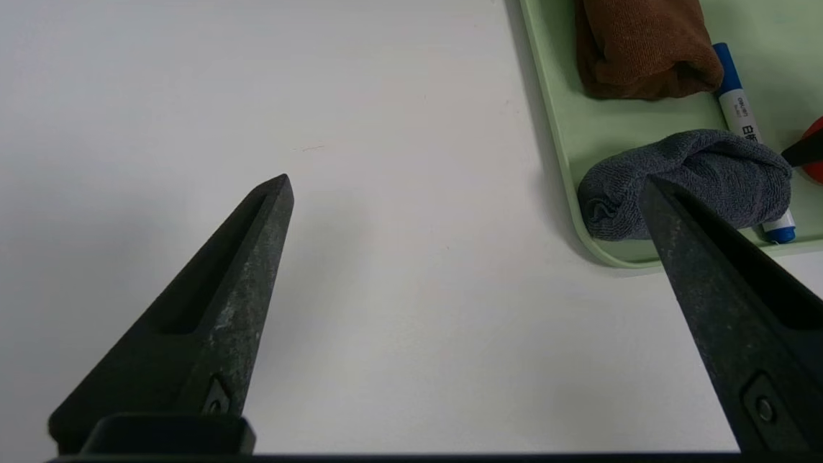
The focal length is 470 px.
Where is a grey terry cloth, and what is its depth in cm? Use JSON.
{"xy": [726, 168], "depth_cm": 26.2}
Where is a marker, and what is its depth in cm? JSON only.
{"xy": [733, 100], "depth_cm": 31.9}
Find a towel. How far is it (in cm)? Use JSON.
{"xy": [647, 58], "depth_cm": 27.3}
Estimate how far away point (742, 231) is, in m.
0.303
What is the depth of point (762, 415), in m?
0.076
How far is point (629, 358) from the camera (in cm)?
26.6
